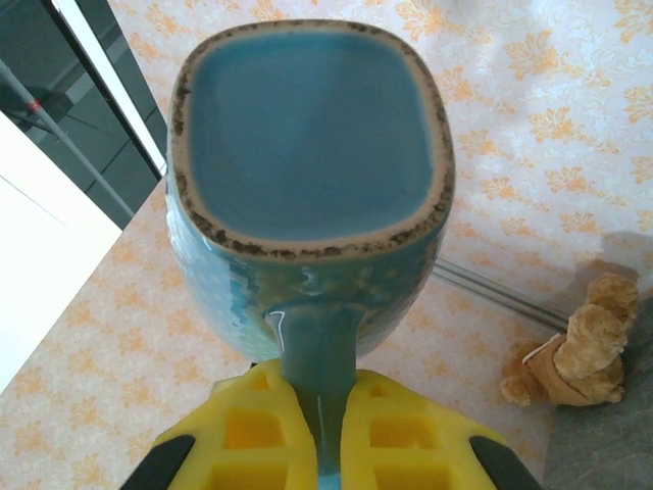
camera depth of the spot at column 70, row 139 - 215.1 centimeters
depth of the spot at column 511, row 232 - 66.6 centimeters
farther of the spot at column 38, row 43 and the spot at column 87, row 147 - the spot at column 87, row 147
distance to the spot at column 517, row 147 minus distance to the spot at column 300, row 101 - 43.0 centimeters
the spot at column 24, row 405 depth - 71.4 centimeters
